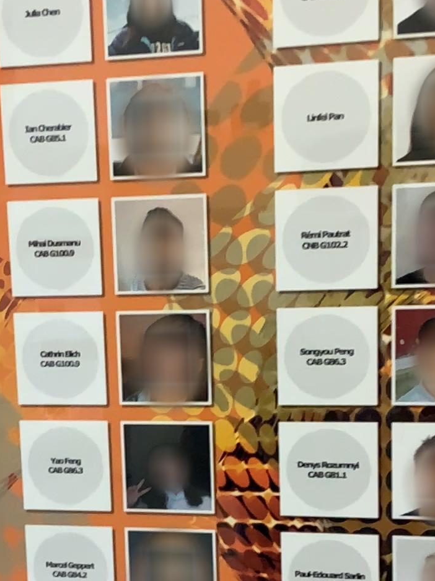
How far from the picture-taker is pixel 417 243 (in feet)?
2.43

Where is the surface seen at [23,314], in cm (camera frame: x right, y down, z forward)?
(-16, 2, 79)

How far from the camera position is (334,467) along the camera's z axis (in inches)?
29.9

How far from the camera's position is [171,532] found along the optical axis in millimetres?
782

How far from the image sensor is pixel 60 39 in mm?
771

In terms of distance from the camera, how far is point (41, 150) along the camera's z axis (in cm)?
78

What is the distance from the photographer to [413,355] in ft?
2.44

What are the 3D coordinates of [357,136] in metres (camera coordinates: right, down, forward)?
(0.10, -0.11, 0.74)

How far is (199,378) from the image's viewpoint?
77cm

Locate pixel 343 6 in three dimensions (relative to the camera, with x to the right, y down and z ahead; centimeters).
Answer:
(9, -20, 74)

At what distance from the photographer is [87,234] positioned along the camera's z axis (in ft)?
2.55

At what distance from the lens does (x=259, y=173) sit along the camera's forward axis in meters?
0.76
